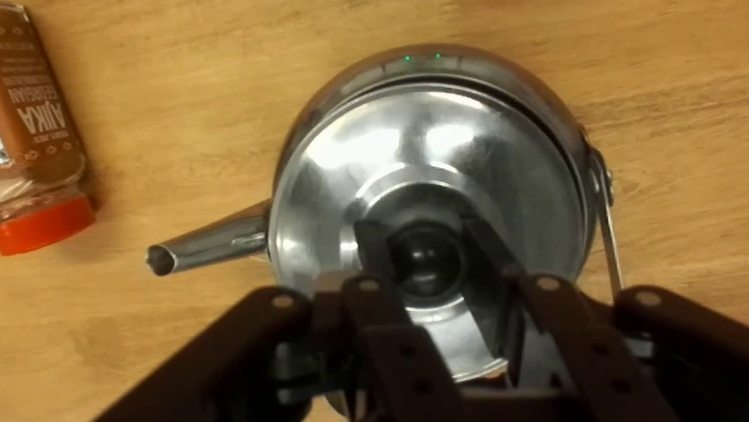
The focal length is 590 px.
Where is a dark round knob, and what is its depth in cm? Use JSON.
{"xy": [426, 259], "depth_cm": 16.4}
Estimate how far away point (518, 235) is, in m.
0.180
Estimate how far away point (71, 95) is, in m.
0.280
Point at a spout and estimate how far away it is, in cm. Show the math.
Pixel: (210, 239)
Edges: (206, 225), (220, 262)
Size in the image = √((220 − 206)² + (262 − 225)²) = 40 px
Physical size ≈ 1.5 cm
Distance = focal length × physical size / size in the image = 590 × 1.5 / 40 = 22.1 cm
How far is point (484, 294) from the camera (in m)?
0.157
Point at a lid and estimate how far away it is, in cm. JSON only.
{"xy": [529, 186], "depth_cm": 17.6}
